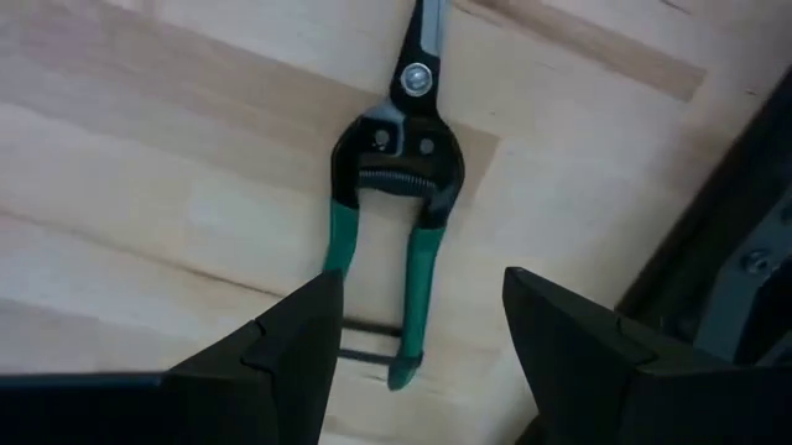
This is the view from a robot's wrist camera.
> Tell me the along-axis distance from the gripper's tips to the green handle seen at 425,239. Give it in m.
0.045m.
